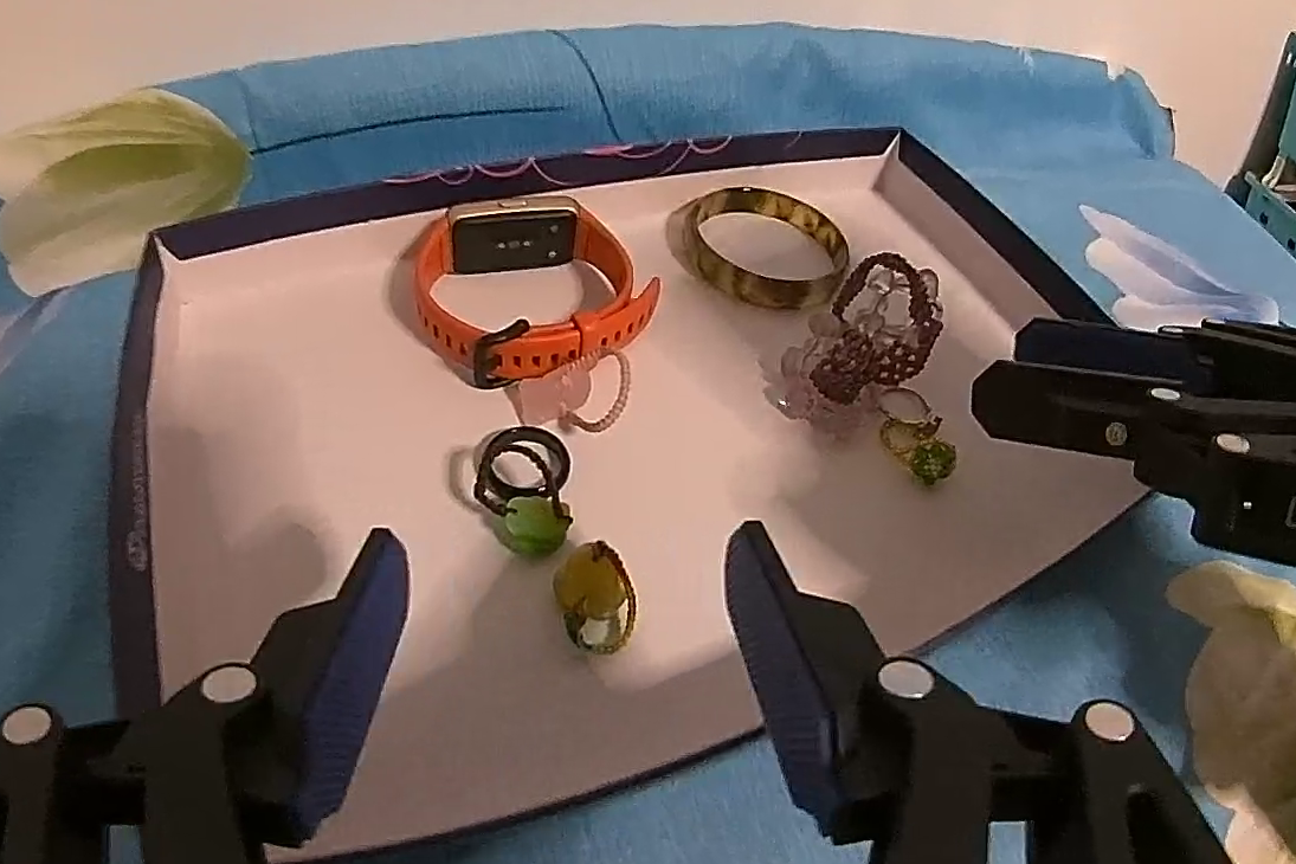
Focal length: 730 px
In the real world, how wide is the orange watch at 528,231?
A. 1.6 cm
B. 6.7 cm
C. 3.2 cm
B
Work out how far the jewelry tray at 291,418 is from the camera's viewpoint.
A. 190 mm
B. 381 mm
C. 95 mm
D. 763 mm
A
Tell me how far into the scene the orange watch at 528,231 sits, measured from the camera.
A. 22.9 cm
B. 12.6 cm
A
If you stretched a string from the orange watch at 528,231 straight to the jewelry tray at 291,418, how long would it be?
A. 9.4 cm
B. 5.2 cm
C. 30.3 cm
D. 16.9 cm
A
